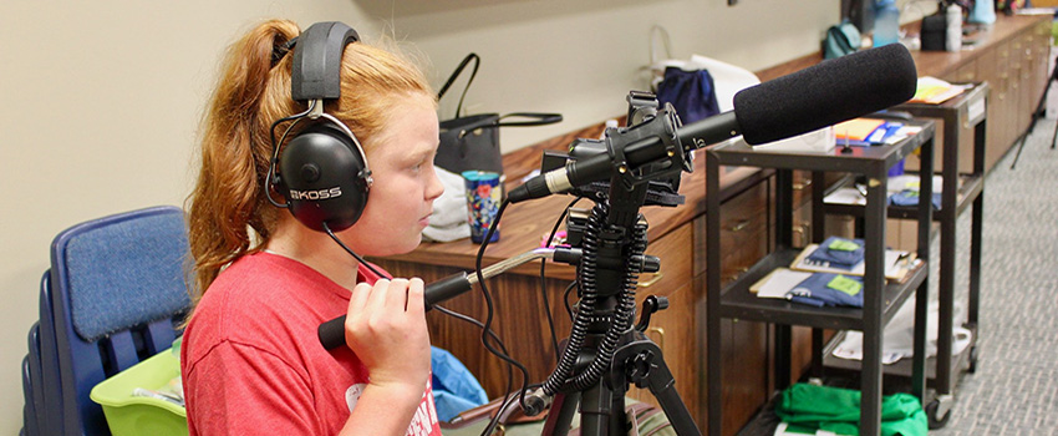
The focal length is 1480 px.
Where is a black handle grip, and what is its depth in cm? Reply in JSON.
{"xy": [430, 295], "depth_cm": 140.3}
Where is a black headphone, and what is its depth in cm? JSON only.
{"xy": [320, 138], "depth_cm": 145.2}
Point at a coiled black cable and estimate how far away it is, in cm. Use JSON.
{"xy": [590, 305], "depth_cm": 146.3}
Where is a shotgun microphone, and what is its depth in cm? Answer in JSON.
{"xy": [766, 115], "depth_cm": 131.4}
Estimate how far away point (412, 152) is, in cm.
152.4
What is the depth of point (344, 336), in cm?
140.3
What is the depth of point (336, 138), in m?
1.458
